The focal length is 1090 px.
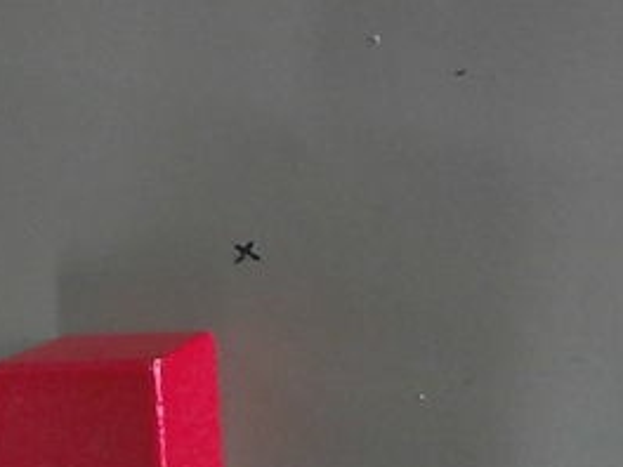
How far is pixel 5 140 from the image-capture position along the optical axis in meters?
0.35

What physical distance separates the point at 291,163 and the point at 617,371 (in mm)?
116

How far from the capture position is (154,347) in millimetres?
319

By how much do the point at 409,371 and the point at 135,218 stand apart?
3.81 inches

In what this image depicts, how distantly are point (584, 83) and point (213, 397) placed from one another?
14.6 centimetres

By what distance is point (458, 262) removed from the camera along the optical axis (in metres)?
0.33

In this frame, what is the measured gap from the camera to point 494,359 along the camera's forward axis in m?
0.33

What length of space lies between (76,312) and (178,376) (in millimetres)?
59

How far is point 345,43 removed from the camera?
0.33m

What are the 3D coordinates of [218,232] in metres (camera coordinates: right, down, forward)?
(-0.028, -0.001, 0.343)

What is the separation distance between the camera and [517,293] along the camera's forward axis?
12.79 inches

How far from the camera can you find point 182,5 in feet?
1.11

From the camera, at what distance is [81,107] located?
0.35m

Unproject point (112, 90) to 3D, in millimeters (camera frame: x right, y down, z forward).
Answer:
(-62, -45, 346)

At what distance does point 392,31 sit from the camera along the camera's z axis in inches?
12.84

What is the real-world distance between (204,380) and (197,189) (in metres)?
0.06

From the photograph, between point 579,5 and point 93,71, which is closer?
point 579,5

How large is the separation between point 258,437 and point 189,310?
0.04m

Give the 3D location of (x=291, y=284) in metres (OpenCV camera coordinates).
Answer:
(-0.006, 0.015, 0.339)
